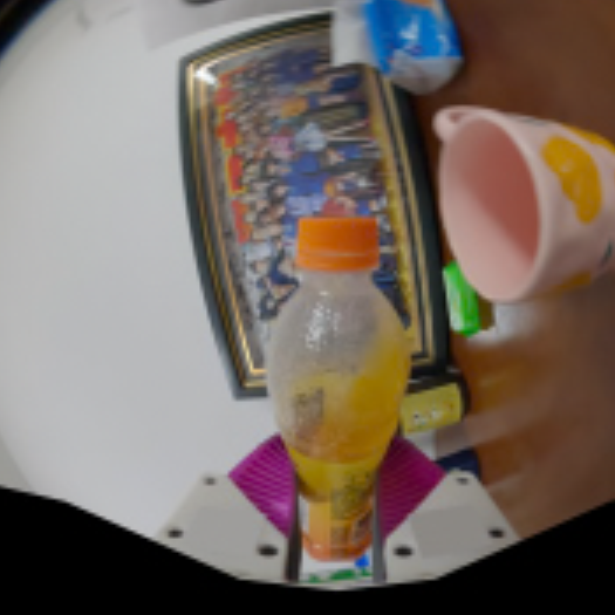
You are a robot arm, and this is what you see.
For my depth test, please say which of pixel 117,163 and pixel 110,381 is the farther object.

Pixel 110,381.

Say the depth of pixel 465,184. Measure in inches.

5.9 in.

How far does pixel 363,50 lie from the point of view of this shot? Measure in inches.

8.4 in.

Looking at this photo, is pixel 567,240 or pixel 564,342 farther from where the picture was taken?

Pixel 564,342.

Pixel 159,303: less than 30 in from camera?

Yes.

How far off is pixel 465,184 from pixel 159,303? Measure in inches.

21.4 in.

Compute the norm of the vector from pixel 564,342 to pixel 363,50. Measure in inches.

12.6 in.

